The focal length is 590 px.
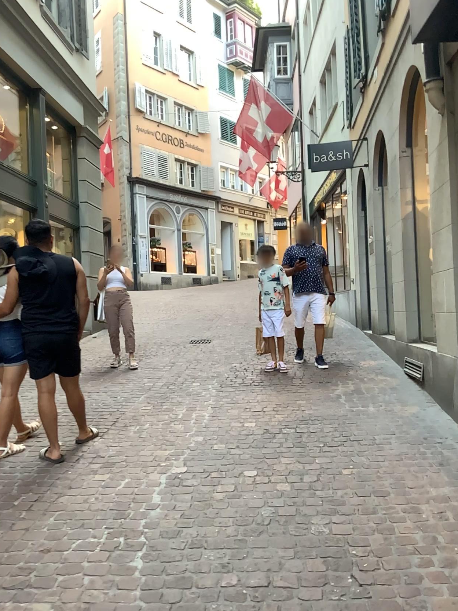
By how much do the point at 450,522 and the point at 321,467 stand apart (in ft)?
3.08

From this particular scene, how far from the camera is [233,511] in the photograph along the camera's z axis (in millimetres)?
3018

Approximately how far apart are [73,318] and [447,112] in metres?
3.04

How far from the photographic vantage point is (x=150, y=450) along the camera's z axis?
4.05 m

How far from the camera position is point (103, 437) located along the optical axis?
14.4 feet

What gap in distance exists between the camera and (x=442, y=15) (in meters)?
3.70

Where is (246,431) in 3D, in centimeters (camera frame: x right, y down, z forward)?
(13, 94, 438)

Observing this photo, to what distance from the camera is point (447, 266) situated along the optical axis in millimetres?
4346

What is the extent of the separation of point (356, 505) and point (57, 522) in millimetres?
1525

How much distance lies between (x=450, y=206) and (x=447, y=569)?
270 cm

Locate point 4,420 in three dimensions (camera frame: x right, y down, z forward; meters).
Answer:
(-1.62, 0.83, 4.24)

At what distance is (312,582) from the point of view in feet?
7.67

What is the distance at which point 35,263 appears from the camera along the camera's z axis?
3976mm

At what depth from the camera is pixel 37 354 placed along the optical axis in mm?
4035

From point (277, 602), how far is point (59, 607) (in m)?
0.83

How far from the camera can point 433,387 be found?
188 inches

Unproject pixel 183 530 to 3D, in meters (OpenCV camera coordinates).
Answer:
(-0.22, 1.08, 2.83)

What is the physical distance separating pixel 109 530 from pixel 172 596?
2.26ft
